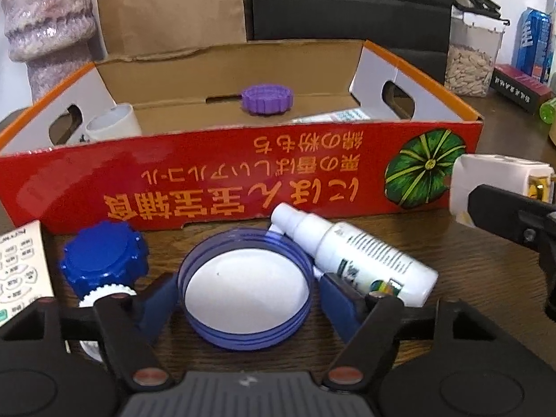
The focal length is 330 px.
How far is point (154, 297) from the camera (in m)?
0.118
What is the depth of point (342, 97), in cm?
38.2
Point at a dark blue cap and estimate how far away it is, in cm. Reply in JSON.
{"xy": [102, 254], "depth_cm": 17.2}
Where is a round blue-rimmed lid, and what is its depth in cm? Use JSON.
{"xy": [245, 295], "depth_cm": 14.9}
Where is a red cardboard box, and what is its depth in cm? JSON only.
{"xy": [206, 176], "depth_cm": 18.3}
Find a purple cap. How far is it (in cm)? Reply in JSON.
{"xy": [266, 99], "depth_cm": 32.7}
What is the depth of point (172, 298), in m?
0.130
